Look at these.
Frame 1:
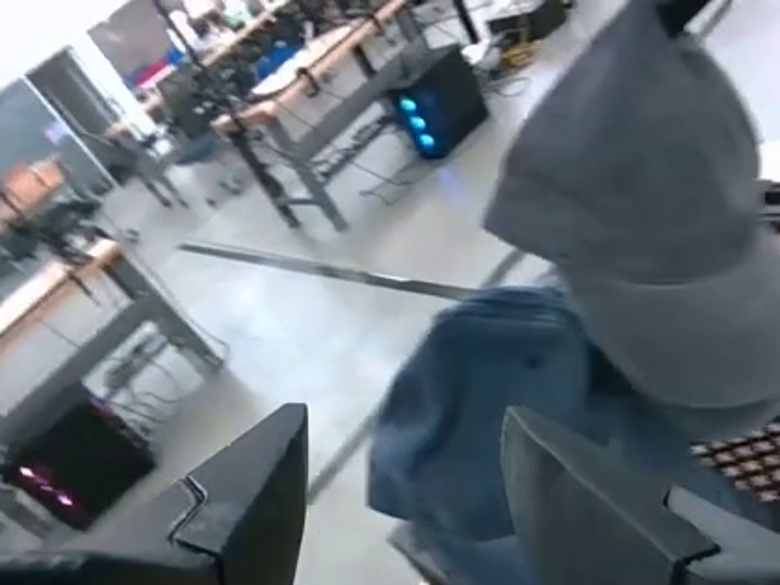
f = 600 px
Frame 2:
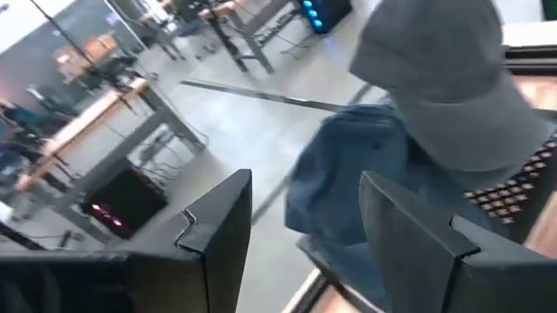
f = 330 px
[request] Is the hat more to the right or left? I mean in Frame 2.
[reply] right
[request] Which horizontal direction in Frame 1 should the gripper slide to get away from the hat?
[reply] left
